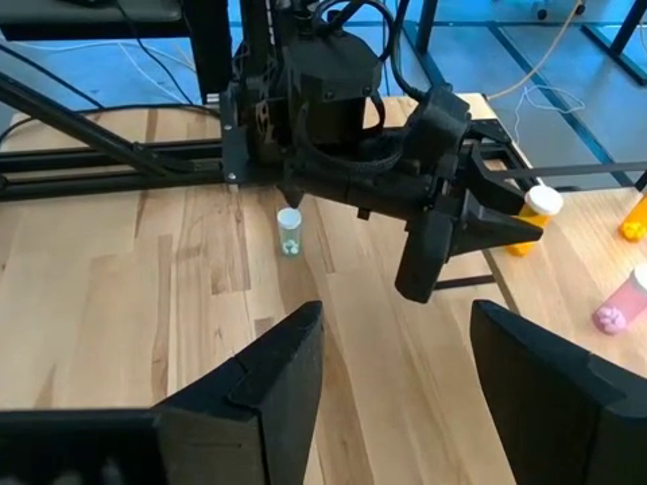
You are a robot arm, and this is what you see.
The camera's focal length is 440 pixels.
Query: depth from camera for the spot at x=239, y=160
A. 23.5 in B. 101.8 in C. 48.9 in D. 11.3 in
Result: A. 23.5 in
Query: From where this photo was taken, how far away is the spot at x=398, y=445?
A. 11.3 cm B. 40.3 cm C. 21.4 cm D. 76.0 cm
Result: B. 40.3 cm
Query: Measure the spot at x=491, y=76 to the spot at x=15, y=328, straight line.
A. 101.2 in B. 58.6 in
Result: A. 101.2 in
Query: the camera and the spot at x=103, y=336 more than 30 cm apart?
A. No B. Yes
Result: B. Yes
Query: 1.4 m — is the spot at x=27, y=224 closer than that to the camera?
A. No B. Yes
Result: B. Yes
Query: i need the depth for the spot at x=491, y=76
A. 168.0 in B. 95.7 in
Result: B. 95.7 in
